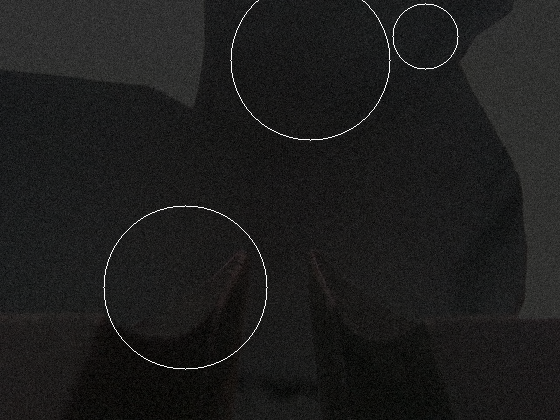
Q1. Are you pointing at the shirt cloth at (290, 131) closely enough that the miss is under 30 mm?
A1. yep

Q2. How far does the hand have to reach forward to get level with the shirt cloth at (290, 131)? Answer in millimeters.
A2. About 108 mm, forward only.

